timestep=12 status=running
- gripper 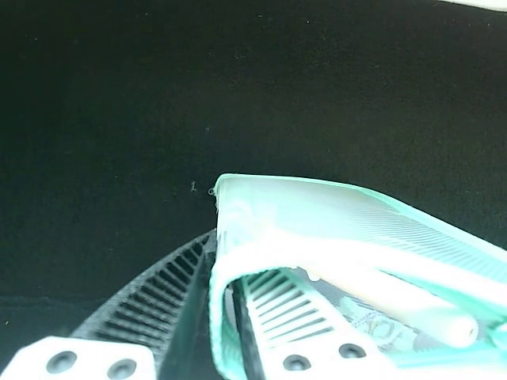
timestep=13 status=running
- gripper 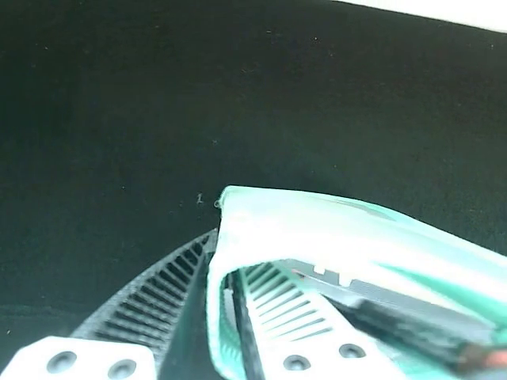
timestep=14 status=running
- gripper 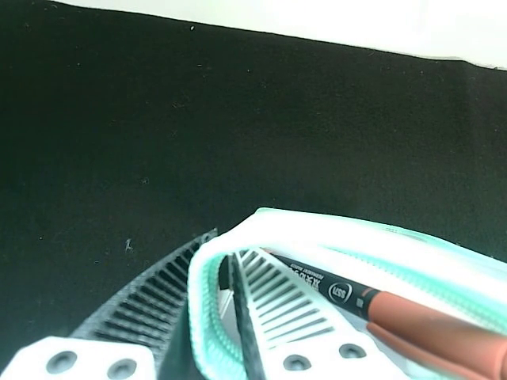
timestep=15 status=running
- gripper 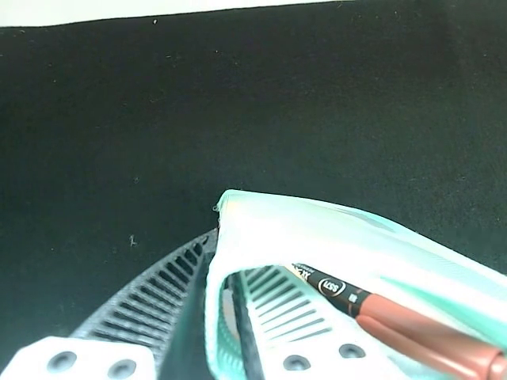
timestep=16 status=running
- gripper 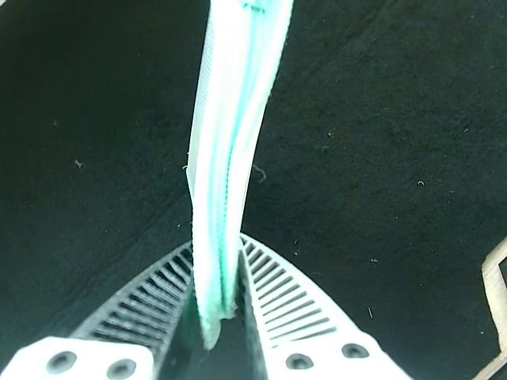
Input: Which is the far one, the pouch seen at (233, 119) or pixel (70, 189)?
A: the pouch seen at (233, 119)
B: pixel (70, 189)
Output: B
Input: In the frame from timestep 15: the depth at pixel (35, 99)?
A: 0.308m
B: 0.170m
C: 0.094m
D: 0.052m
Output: A
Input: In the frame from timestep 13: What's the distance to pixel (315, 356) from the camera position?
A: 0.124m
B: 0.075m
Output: B
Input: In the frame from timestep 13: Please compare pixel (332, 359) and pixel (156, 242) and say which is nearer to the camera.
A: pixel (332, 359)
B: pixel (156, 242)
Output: A
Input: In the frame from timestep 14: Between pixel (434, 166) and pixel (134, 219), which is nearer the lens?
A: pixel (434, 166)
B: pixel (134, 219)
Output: B
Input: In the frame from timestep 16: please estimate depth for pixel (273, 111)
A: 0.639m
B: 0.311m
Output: B
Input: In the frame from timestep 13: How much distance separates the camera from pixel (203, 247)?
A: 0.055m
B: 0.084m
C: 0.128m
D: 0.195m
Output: C
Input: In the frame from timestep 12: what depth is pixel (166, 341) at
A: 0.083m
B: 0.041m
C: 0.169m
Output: A
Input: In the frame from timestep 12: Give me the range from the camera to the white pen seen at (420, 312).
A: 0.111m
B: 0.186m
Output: A
